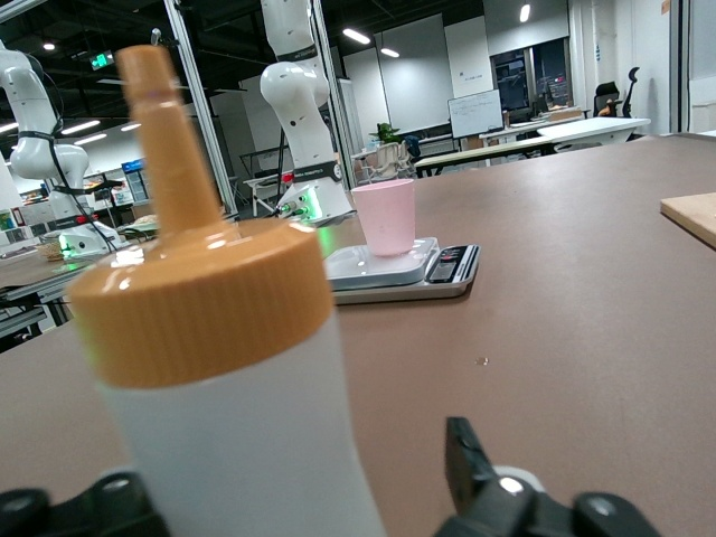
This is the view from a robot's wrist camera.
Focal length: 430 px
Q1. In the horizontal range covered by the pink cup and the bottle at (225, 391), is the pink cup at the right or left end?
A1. Right

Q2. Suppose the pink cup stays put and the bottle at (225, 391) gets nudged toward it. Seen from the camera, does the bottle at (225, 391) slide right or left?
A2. Right

